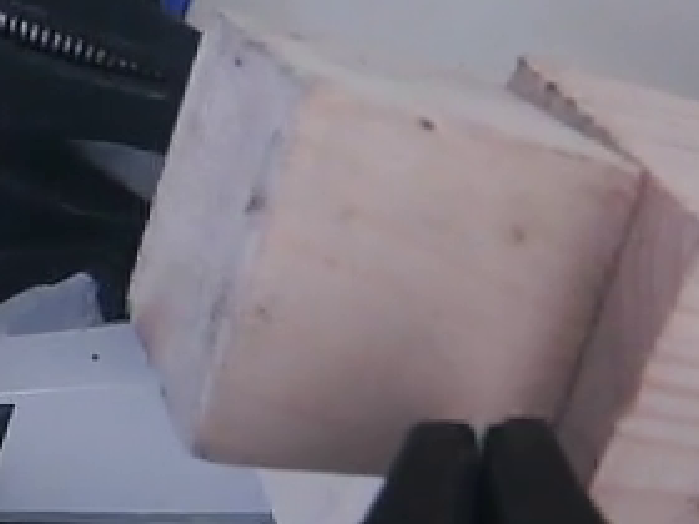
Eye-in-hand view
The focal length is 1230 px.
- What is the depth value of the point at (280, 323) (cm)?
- 12.4 cm
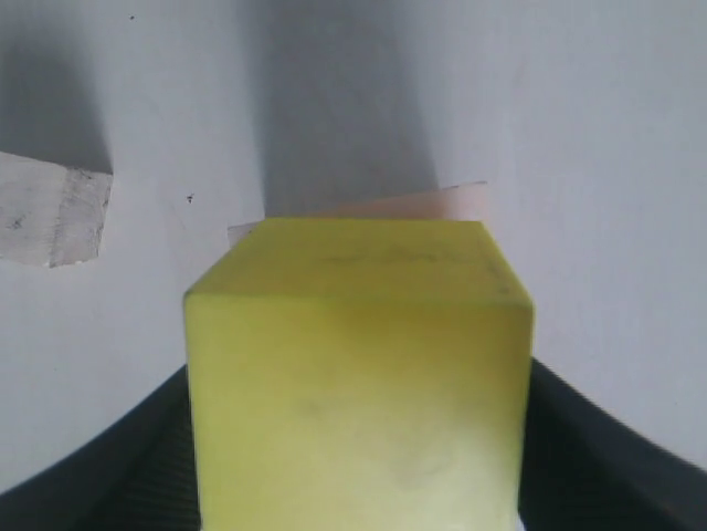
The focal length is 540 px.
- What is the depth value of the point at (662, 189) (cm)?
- 24.5 cm
